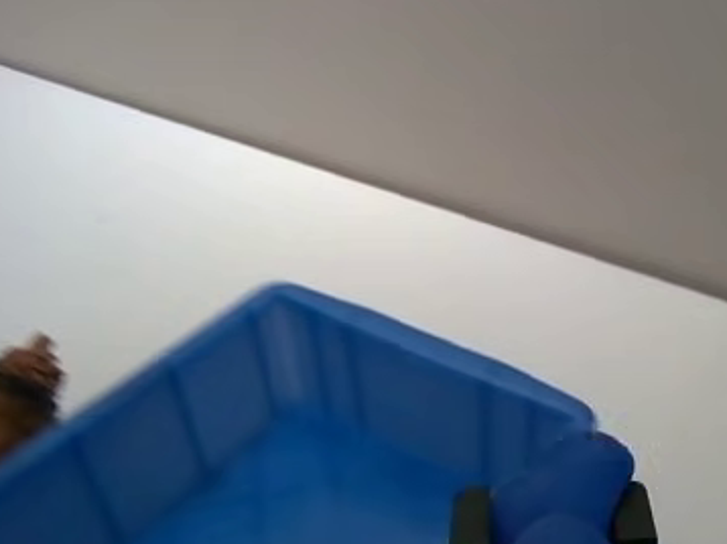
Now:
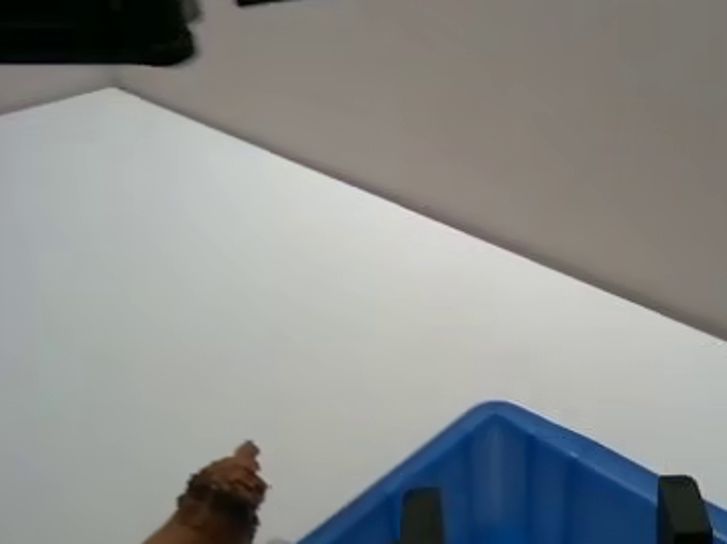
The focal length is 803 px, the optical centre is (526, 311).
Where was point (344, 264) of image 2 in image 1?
[163, 192]
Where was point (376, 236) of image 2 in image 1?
[196, 165]
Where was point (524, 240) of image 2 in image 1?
[342, 160]
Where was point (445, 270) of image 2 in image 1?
[264, 192]
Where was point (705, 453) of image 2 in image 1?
[497, 330]
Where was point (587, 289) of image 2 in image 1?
[400, 200]
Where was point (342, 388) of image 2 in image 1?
[158, 301]
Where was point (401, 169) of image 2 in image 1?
[219, 101]
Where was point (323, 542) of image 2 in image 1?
[108, 407]
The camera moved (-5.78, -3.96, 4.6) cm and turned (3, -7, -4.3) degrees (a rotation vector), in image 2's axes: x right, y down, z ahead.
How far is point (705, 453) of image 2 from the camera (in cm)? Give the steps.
In image 1: (497, 330)
Lens distortion: small
Without the rotation = (497, 330) rotated by (-3, 7, 4.3) degrees = (592, 374)
Shift in x = 592 - 705 = -113 px
Pixels from centre = 592 - 526 = 66 px
Depth = (focal length × move right - pixels from centre × move ahead) / shift = (803 × (-5.78) - 66 × 4.6) / (-113) = (-4641.34 - 303.6) / (-113) = -4944.94 / (-113) = 43.8 cm
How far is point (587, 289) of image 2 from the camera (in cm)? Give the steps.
In image 1: (400, 200)
Lens distortion: small
Without the rotation = (400, 200) rotated by (-3, 7, 4.3) degrees = (506, 238)
Shift in x = 506 - 587 = -81 px
Pixels from centre = 506 - 526 = -20 px
Depth = (focal length × move right - pixels from centre × move ahead) / shift = (803 × (-5.78) - (-20) × 4.6) / (-81) = (-4641.34 - (-92)) / (-81) = -4549.34 / (-81) = 56.2 cm
